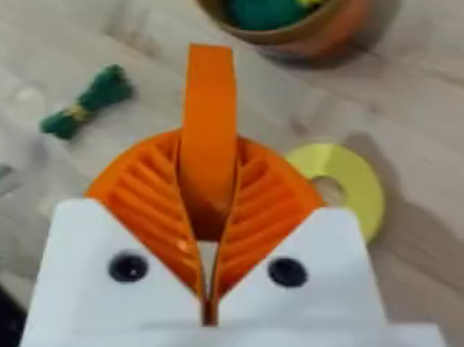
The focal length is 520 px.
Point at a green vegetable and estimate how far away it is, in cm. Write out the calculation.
Position in the image: (87, 102)
Endpoints: (43, 132), (126, 76)
Span in pixels = √((126 − 43)² + (132 − 76)²) = 100 px
Physical span ≈ 10.2 cm
Distance = focal length × physical span / span in pixels = 520 × 10.2 / 100 = 53.0 cm
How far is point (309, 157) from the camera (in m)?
0.429
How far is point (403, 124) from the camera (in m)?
0.419
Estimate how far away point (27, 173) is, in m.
0.562
